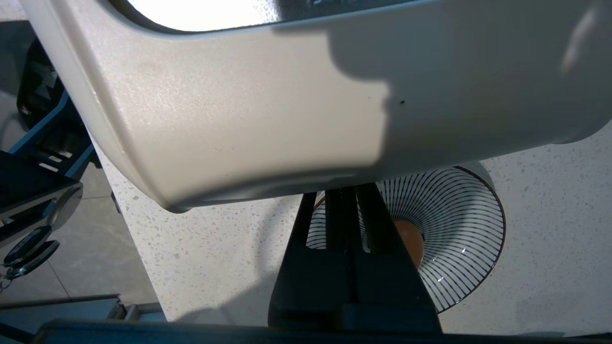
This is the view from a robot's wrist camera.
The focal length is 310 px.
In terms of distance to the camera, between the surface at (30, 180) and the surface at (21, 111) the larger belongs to the surface at (21, 111).
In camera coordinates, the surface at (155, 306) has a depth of 1566 millimetres.
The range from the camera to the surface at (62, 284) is 1513 millimetres.
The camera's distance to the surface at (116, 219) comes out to 1406 millimetres.
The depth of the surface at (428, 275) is 307 millimetres.
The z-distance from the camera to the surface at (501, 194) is 281 millimetres.
